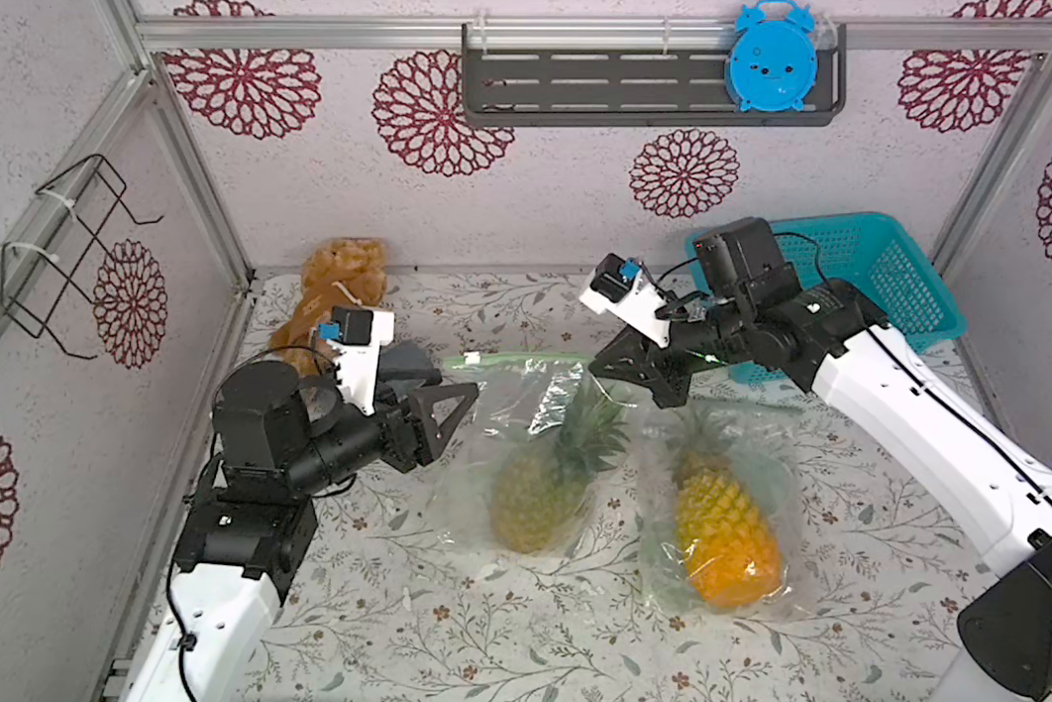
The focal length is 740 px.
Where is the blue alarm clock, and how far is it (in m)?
(772, 60), 0.902 m
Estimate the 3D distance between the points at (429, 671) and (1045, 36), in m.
1.099
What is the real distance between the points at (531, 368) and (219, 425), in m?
0.297
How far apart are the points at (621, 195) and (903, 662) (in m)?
0.748
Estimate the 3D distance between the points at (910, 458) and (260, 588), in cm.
46.2
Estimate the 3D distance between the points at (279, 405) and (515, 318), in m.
0.650
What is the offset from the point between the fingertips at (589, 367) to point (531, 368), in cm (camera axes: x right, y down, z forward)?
-5.9, 0.0, -2.3
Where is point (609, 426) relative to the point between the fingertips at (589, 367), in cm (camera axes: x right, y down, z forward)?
2.3, 6.6, 4.4
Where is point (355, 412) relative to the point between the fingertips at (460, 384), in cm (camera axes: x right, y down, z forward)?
-8.1, 2.0, -7.8
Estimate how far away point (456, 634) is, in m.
0.863
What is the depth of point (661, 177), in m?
1.161
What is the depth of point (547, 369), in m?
0.742
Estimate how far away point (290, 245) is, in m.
1.232
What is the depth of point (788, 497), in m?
0.961
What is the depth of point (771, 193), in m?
1.182
